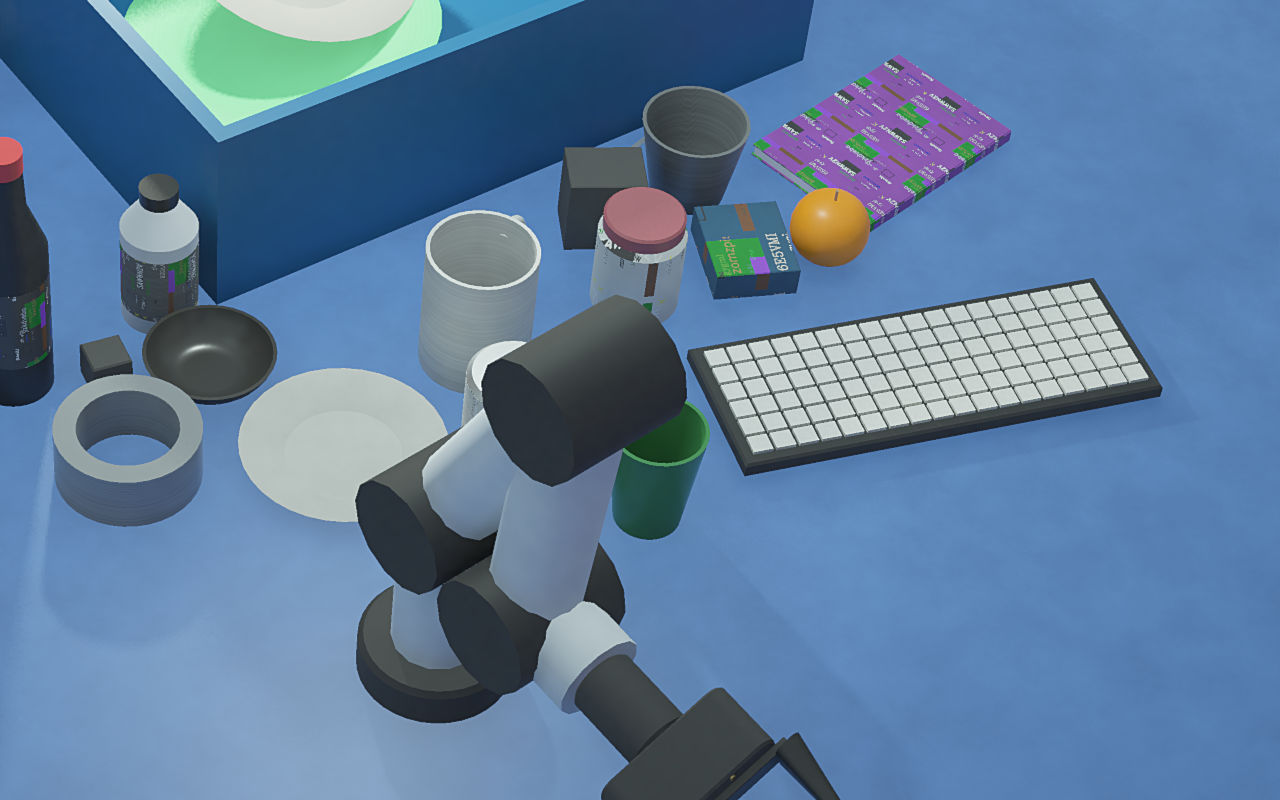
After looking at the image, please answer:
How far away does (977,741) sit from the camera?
86.38 inches

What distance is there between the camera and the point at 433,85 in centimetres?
241.2

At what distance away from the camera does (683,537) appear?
230.0cm

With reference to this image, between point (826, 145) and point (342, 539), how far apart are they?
1.983ft

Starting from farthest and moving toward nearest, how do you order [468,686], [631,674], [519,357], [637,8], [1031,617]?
[637,8], [1031,617], [468,686], [631,674], [519,357]

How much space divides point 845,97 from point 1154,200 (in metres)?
0.28

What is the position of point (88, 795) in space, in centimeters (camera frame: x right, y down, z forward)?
(-37.3, 26.8, 208.1)

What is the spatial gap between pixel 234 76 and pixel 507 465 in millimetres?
742

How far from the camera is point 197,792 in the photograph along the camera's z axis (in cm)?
209.2

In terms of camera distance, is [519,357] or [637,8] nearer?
[519,357]

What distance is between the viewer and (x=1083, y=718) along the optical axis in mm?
2219

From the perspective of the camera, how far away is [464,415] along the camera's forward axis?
2.27 m

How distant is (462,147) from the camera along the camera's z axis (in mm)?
2485

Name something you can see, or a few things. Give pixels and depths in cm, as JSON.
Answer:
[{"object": "jar", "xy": [641, 250], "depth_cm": 238.6}, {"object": "mug", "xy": [475, 291], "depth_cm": 230.1}]

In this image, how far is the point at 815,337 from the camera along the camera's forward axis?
2444mm

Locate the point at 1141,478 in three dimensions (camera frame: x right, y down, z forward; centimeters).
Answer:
(39.0, 6.1, 239.3)

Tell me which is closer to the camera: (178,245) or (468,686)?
(468,686)

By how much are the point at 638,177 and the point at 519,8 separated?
309 mm
